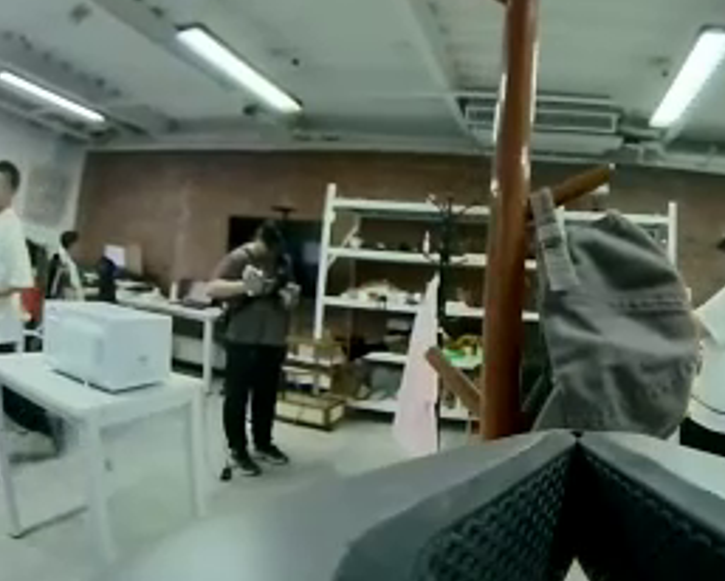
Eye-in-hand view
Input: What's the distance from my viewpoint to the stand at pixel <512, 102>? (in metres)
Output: 0.31
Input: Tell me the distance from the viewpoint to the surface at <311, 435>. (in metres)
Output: 3.36
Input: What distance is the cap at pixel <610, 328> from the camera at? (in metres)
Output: 0.24
